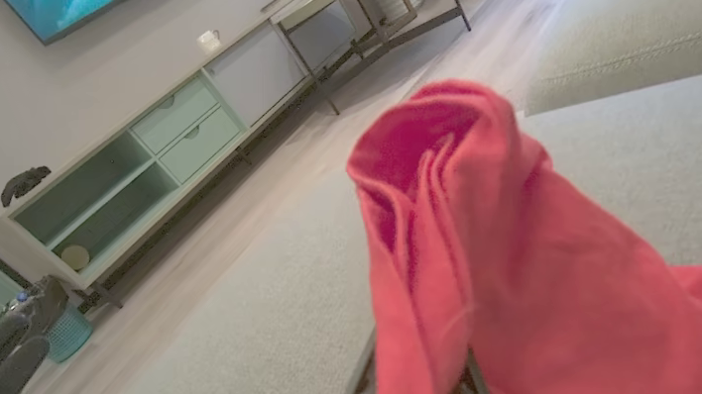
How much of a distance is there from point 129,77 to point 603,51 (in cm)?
238.5

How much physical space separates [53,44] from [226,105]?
28.94 inches

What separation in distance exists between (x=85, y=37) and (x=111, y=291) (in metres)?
1.126

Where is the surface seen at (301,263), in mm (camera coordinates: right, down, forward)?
(-43, 60, 441)

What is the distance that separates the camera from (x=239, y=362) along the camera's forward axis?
14.43 inches

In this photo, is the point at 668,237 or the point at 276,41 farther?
the point at 276,41

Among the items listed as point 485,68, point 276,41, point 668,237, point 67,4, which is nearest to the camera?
point 668,237

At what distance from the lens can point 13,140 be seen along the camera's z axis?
2191mm

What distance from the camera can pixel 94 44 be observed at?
243.5 cm

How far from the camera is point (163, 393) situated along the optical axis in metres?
0.416

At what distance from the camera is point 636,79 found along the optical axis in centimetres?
49.8

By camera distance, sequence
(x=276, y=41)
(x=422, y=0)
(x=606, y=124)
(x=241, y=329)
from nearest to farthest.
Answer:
(x=606, y=124) < (x=241, y=329) < (x=276, y=41) < (x=422, y=0)

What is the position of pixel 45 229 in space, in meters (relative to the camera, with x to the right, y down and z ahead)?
(-1.242, 0.141, 2.142)

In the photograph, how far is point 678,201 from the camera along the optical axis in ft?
0.745

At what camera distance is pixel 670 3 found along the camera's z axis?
0.499 metres

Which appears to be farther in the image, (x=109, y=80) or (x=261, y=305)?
(x=109, y=80)

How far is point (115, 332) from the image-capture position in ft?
6.187

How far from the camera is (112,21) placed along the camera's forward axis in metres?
2.498

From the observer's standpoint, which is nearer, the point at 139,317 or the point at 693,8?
the point at 693,8

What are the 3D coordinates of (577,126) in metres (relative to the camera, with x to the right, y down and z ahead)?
(0.169, -0.054, 0.361)

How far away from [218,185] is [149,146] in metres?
0.483

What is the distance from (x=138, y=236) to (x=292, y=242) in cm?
189.3

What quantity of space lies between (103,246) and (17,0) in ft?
3.319
